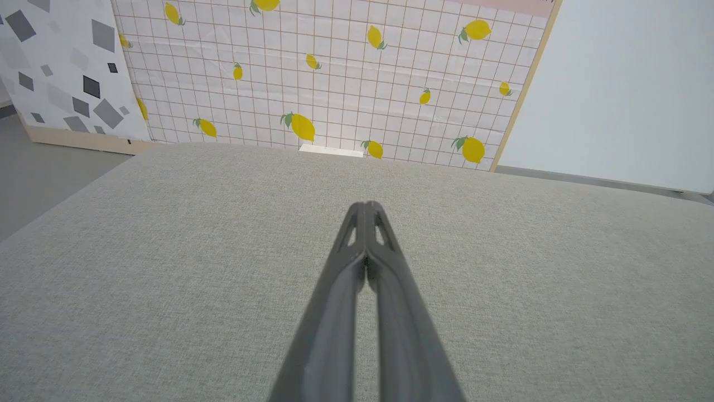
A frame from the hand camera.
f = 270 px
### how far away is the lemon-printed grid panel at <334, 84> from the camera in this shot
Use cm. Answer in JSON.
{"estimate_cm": 86.5}

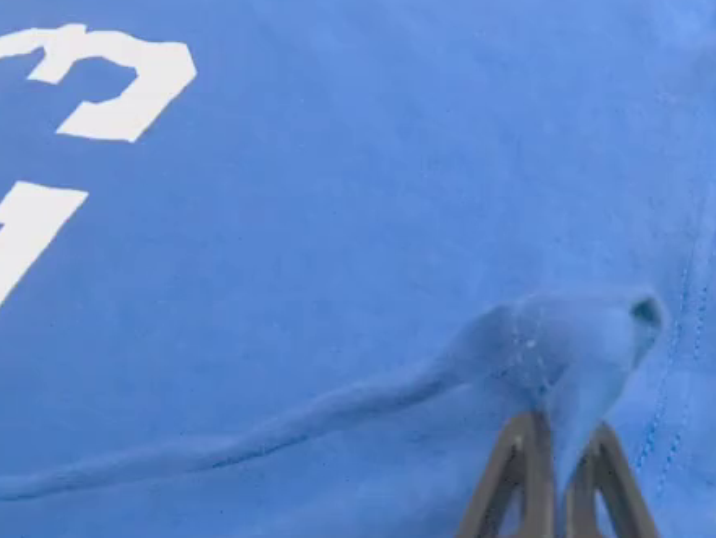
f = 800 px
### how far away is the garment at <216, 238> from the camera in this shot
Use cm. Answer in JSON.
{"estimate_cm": 21.8}

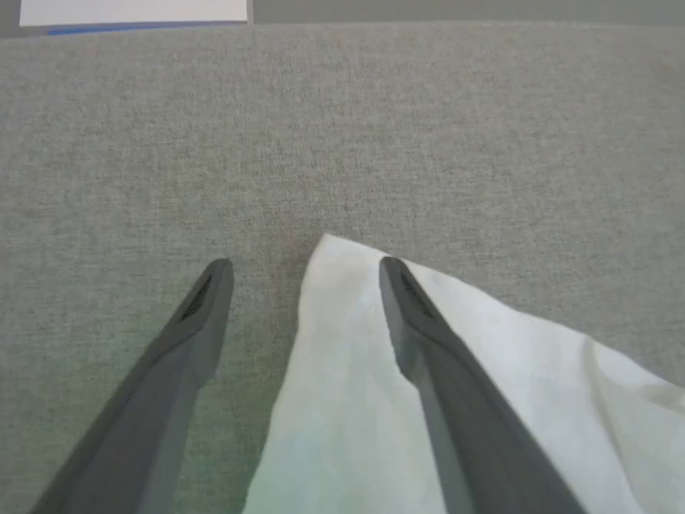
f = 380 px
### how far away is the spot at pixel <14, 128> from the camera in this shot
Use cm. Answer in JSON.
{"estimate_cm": 11.7}

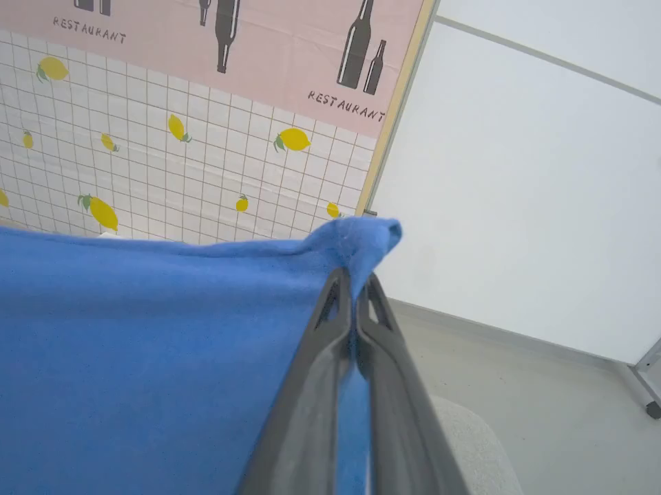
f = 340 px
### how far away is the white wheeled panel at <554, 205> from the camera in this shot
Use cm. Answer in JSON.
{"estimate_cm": 96.9}

